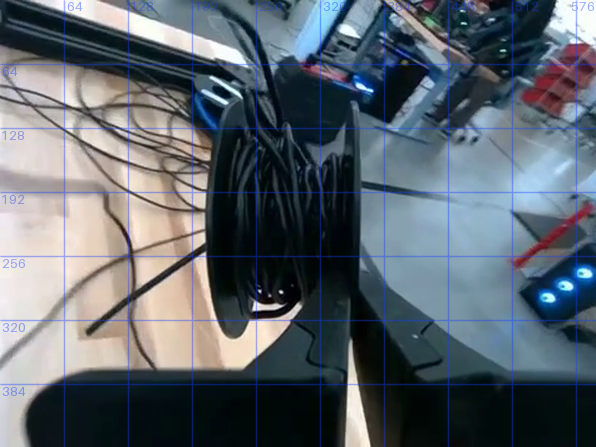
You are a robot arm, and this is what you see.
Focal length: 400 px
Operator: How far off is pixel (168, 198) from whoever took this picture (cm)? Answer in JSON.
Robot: {"value_cm": 36}
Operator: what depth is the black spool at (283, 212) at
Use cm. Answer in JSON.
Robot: {"value_cm": 13}
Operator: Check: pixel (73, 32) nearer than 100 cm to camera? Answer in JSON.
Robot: {"value": true}
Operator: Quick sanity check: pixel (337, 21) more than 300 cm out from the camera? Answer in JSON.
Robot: {"value": false}
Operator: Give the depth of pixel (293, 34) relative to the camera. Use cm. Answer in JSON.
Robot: {"value_cm": 367}
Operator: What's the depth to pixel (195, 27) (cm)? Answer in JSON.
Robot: {"value_cm": 285}
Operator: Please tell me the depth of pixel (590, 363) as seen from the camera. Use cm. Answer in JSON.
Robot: {"value_cm": 232}
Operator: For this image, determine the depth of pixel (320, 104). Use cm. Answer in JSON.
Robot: {"value_cm": 225}
